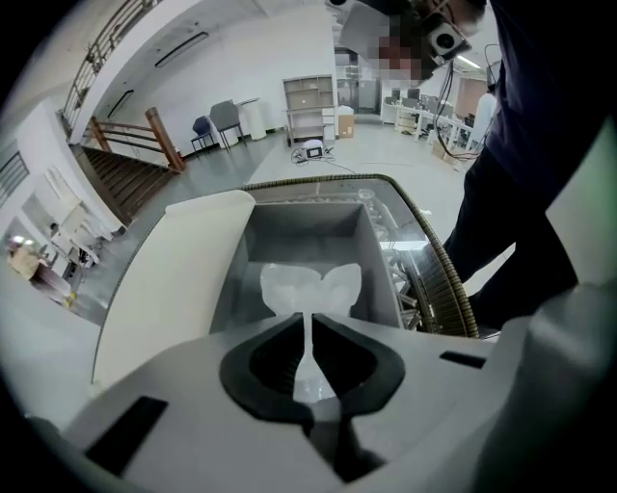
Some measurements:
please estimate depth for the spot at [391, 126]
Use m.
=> 3.064 m
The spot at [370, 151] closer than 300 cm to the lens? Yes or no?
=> Yes
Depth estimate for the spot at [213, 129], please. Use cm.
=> 218.2 cm
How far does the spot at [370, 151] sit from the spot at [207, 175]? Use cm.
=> 235.1 cm
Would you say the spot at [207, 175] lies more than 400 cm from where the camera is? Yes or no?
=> No
